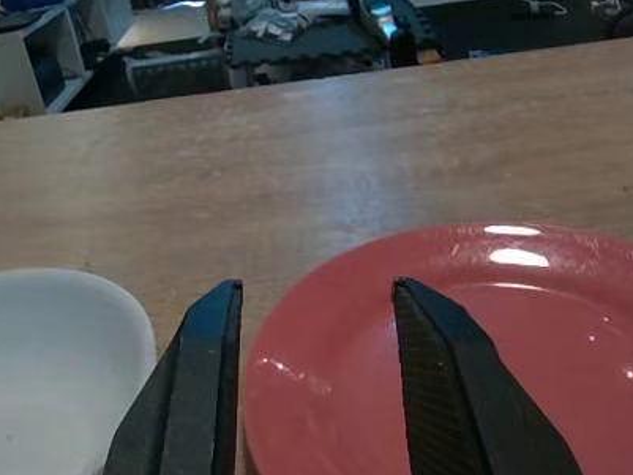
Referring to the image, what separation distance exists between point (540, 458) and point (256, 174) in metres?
0.37

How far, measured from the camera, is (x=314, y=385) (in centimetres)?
24.4

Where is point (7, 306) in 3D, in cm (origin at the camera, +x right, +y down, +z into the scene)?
(-13.3, 3.0, 26.5)

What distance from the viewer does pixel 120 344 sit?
0.792 ft

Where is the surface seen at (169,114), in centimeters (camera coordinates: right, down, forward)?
(-12.9, -10.8, 55.1)

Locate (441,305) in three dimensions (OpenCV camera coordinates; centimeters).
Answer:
(1.8, 1.0, 9.8)

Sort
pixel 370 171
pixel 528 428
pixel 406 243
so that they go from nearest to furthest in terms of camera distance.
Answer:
pixel 528 428 < pixel 406 243 < pixel 370 171

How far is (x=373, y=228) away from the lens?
359 mm

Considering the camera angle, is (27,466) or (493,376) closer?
(493,376)

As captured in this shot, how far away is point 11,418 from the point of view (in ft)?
0.81

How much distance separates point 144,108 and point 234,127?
119 mm

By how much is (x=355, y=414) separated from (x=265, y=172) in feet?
0.76

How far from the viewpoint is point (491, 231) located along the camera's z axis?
32.4cm

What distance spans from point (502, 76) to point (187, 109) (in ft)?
0.87

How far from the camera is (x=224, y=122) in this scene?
1.707 feet

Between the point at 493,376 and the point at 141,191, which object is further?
the point at 141,191

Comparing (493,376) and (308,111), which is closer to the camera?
(493,376)

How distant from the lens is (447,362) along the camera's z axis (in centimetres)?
8.4

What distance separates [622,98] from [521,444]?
0.46 m

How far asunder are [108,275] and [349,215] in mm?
140

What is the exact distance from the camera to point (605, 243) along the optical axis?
1.003ft

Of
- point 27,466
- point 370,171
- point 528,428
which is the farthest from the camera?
point 370,171

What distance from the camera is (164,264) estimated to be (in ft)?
1.14
